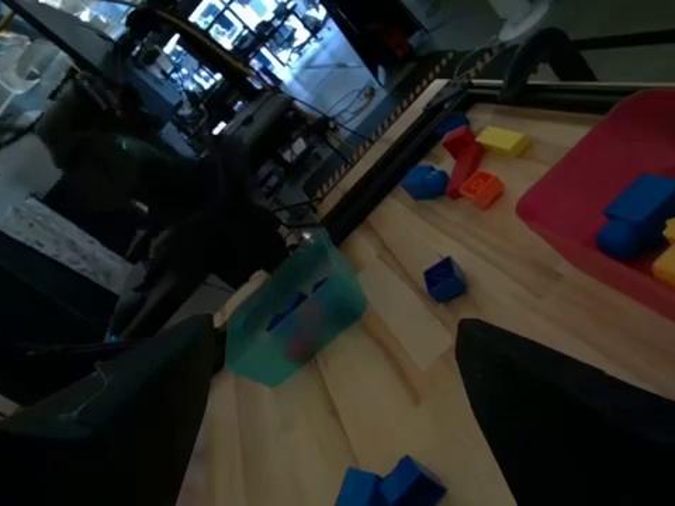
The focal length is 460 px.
Please indicate whether the small blue block at x=445, y=279 is to the right or left of the gripper jaws in the image.
Right
Imagine sliding the small blue block at x=445, y=279 to where the orange block at x=483, y=187 is: how far left/right, up/down and forward/back does it go, by the camera's axes? Roughly is fine.
2 inches to the right, 4 inches up, 2 inches forward
